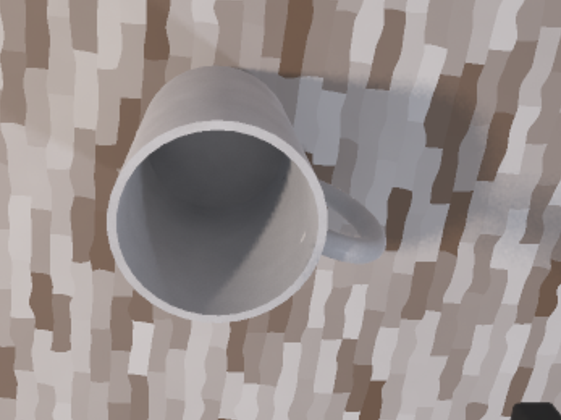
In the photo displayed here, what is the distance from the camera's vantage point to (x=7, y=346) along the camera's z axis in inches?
12.97

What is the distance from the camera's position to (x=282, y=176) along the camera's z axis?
11.43 inches

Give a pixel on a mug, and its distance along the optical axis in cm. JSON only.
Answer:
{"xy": [225, 202], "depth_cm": 30.7}

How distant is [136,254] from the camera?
0.218m

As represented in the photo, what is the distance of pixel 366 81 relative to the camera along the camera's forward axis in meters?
0.296

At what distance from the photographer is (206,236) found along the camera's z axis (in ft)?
0.899

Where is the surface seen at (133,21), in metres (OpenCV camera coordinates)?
(-0.066, -0.084, 0.274)

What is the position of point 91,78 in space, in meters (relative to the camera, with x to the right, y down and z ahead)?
(-0.088, -0.061, 0.281)

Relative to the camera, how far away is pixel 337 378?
359 millimetres

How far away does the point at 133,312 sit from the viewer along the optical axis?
330 mm

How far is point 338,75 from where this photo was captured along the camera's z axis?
0.962ft
